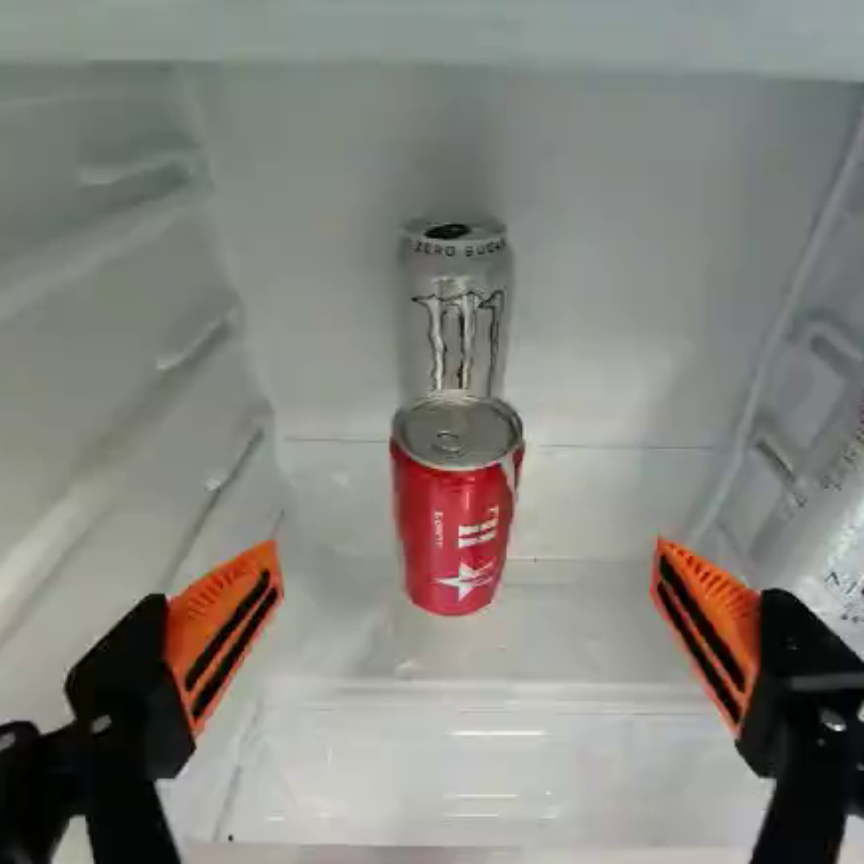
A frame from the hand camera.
Prompt: Would nudging the camera rightward bring the fridge at 114,185 closer to the middle of the view?
A: no B: yes
Response: A: no

Prompt: Which side of the photo is the fridge at 114,185 on, left or right?
A: left B: right
Response: A: left

